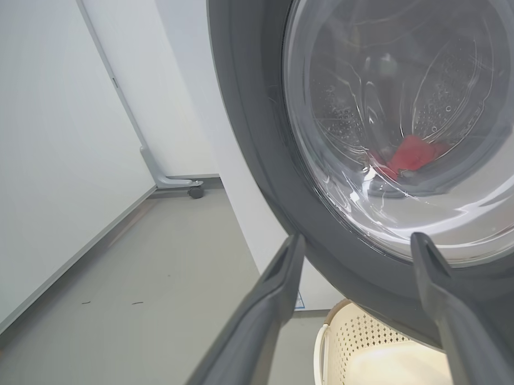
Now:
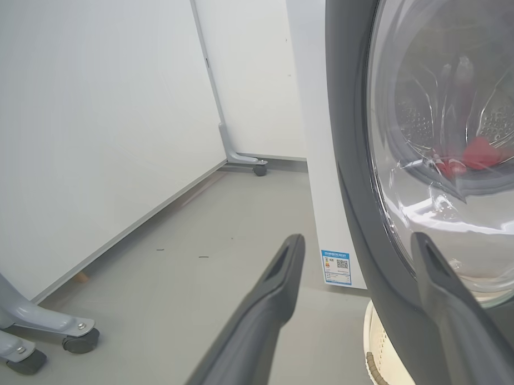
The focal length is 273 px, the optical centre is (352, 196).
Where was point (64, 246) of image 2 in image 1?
out of view
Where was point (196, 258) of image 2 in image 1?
[127, 308]
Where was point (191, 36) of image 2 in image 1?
[88, 53]
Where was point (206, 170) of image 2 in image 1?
[134, 200]
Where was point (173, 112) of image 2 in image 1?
[79, 142]
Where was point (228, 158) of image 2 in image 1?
[157, 183]
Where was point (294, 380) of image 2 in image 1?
out of view
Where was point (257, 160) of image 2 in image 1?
[191, 181]
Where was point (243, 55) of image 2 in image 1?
[154, 67]
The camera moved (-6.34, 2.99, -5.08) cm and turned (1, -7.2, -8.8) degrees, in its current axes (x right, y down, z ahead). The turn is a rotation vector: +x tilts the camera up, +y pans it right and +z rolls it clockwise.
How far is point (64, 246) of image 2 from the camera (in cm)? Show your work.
In image 1: out of view, so can't triangulate
Estimated depth ≈ 65.7 cm
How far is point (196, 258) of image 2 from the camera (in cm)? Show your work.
In image 1: (127, 308)
Lens distortion: too large to triangulate
Estimated depth ≈ 76.4 cm
